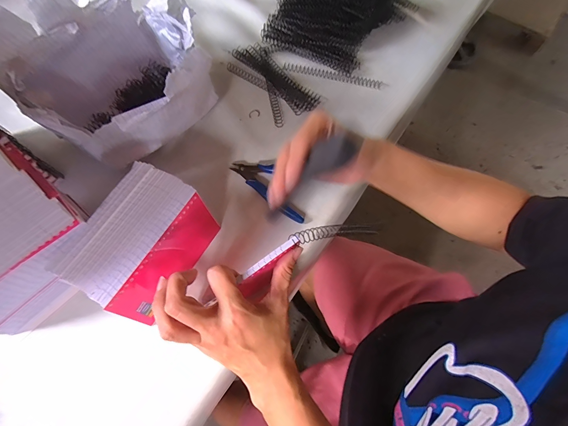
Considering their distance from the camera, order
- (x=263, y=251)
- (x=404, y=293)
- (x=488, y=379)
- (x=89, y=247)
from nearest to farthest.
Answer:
(x=488, y=379)
(x=89, y=247)
(x=263, y=251)
(x=404, y=293)

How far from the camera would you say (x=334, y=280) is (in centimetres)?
52.3

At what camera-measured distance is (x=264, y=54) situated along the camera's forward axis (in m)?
0.483

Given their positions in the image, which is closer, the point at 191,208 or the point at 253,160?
the point at 191,208

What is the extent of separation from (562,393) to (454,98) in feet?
5.532

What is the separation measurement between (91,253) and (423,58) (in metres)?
0.583

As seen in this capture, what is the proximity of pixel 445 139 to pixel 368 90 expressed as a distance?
3.884 ft

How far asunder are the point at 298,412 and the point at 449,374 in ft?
0.452

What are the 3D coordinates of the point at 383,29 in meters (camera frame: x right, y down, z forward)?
(0.181, -0.335, 0.534)

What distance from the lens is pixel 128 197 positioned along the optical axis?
0.292m

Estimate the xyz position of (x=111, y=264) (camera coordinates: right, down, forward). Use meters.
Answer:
(-0.155, 0.046, 0.263)

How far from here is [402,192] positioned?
1.066 feet

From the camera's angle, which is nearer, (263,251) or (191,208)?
(191,208)

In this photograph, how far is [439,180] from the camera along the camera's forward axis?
0.316 metres

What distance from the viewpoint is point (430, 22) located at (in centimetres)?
55.7

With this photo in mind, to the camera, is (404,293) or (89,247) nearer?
(89,247)

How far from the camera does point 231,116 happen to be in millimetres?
436

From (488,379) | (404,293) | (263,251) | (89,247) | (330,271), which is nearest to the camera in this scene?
(488,379)

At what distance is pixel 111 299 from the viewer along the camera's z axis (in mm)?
252

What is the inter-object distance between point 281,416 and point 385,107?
1.457 feet

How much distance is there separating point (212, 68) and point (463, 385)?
522mm

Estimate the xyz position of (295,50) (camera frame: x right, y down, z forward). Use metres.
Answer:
(0.019, -0.269, 0.483)

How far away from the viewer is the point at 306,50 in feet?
1.573
